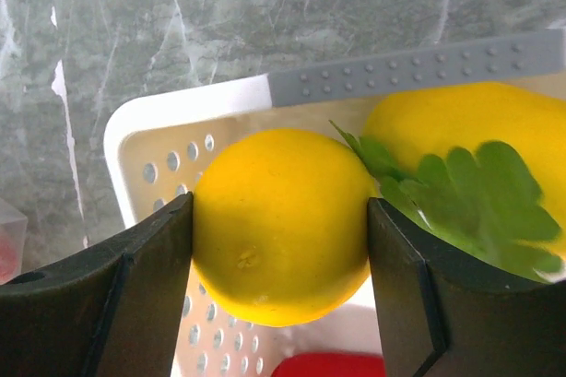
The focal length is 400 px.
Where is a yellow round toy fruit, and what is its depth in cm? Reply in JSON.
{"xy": [283, 191], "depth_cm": 12.8}
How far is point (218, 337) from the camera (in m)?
0.190
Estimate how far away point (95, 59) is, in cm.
22.6
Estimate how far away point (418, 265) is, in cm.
8.5
